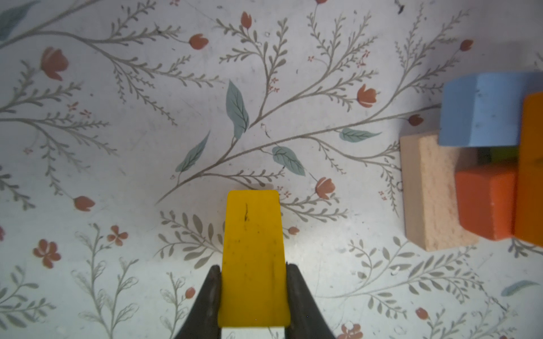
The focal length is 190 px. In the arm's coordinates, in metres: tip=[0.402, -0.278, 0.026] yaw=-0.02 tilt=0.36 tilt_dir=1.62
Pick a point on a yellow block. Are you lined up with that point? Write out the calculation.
Yellow block: at (254, 258)
Going straight down, the gripper lands at: (254, 277)
Offset right in the image ≈ 0.000 m
Offset up in the image ≈ 0.012 m
Image right, in the arm's axes = (cos(yaw), sin(yaw)) = (cos(-0.02), sin(-0.02)) = (1.000, -0.020)
Image up, in the arm's axes = (-sin(yaw), cos(yaw)) = (0.020, 1.000)
Move = offset right * image right + offset up * image up = 0.000 * (1.000, -0.020) + 0.012 * (0.020, 1.000) = (0.000, 0.012) m
Goal = tip + move = (0.402, -0.278) + (0.000, 0.012) = (0.402, -0.266) m
Length of the move = sqrt(0.000^2 + 0.012^2) = 0.012 m
Lined up (within 0.02 m)? 0.012 < 0.02, so yes
